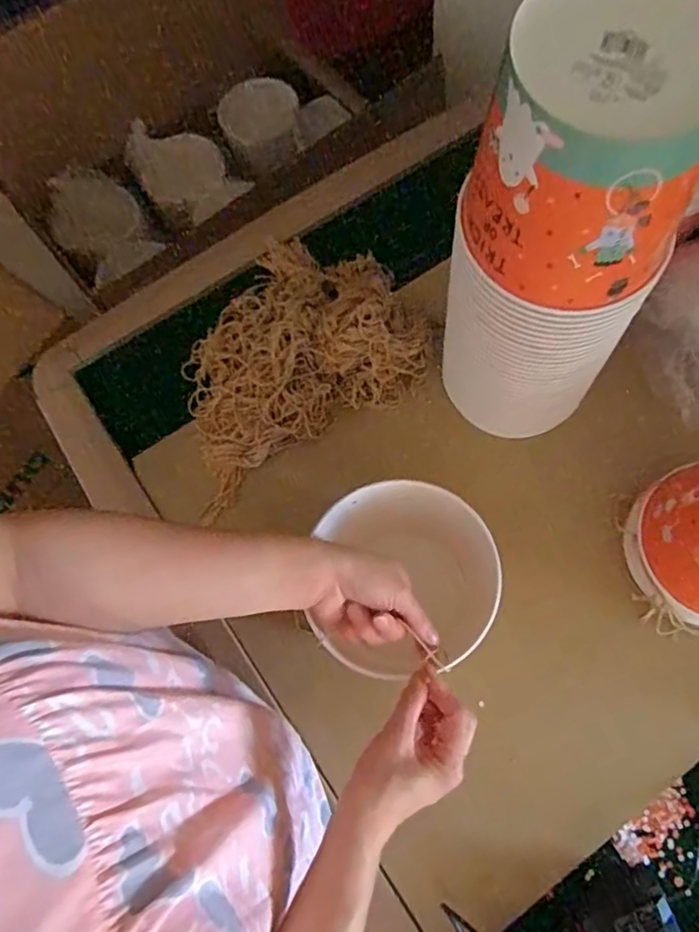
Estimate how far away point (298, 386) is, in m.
0.623
